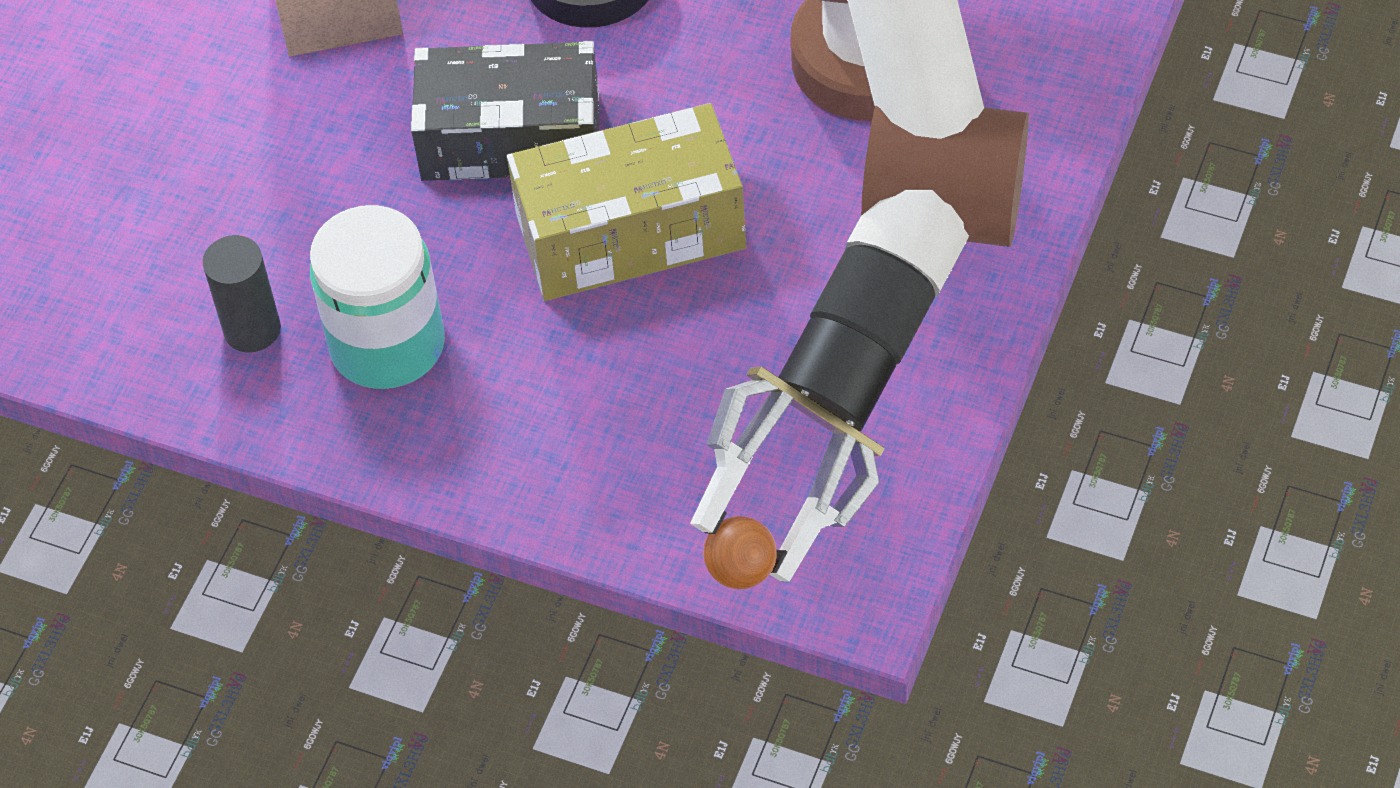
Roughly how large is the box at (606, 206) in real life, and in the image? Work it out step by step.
Actual size ≈ 14.4 cm
Opposite edges: (521, 229), (737, 173)
Apparent size = √((737 − 521)² + (229 − 173)²) = 223 px
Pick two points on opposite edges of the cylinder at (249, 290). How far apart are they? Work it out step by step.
Actual size ≈ 3.7 cm
Opposite edges: (214, 301), (269, 285)
Apparent size = √((269 − 214)² + (301 − 285)²) = 57 px
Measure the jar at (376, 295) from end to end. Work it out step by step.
Actual size ≈ 12.2 cm
Opposite edges: (355, 207), (399, 385)
Apparent size = √((399 − 355)² + (385 − 207)²) = 183 px
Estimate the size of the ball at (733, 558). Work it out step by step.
Actual size ≈ 4.2 cm
Opposite edges: (714, 578), (766, 527)
Apparent size = √((766 − 714)² + (578 − 527)²) = 73 px
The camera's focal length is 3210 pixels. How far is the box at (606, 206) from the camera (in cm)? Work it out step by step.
Distance = focal length × actual size / apparent size = 3210 × 14.4 / 223 = 207.3 cm
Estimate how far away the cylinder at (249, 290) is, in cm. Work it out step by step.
Distance = focal length × actual size / apparent size = 3210 × 3.7 / 57 = 208.4 cm
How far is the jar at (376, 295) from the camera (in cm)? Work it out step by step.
Distance = focal length × actual size / apparent size = 3210 × 12.2 / 183 = 214.0 cm
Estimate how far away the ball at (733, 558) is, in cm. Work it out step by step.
Distance = focal length × actual size / apparent size = 3210 × 4.2 / 73 = 184.7 cm
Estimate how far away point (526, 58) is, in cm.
215.5
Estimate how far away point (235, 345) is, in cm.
209.9
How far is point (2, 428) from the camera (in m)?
3.044
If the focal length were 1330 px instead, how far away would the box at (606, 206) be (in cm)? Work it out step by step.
Distance = focal length × actual size / apparent size = 1330 × 14.4 / 223 = 85.9 cm
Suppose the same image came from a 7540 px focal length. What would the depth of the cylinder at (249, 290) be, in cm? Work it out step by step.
Distance = focal length × actual size / apparent size = 7540 × 3.7 / 57 = 489.4 cm
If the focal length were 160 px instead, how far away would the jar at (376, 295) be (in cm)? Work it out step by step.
Distance = focal length × actual size / apparent size = 160 × 12.2 / 183 = 10.7 cm
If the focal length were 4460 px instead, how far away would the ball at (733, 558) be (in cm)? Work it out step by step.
Distance = focal length × actual size / apparent size = 4460 × 4.2 / 73 = 256.6 cm
